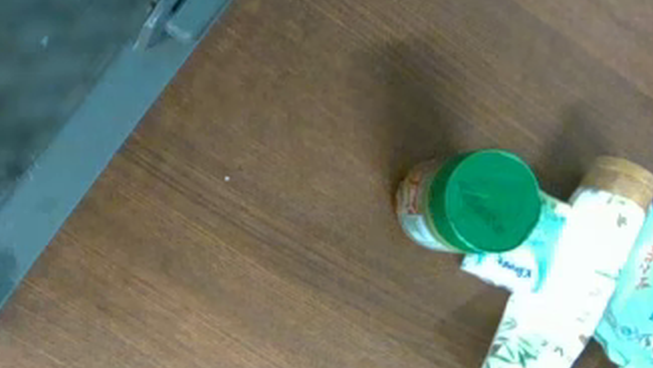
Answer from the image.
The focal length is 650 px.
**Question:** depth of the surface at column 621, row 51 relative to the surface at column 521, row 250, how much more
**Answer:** Approx. 7.6 centimetres.

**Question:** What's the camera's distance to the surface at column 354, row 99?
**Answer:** Approx. 49.1 centimetres.

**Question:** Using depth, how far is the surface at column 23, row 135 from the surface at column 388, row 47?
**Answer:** Approx. 27.1 centimetres.

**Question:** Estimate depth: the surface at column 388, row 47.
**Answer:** Approx. 50.2 centimetres.

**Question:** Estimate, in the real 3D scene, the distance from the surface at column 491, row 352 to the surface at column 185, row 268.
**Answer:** Approx. 22.9 centimetres.

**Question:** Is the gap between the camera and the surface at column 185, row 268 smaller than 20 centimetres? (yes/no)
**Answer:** No.

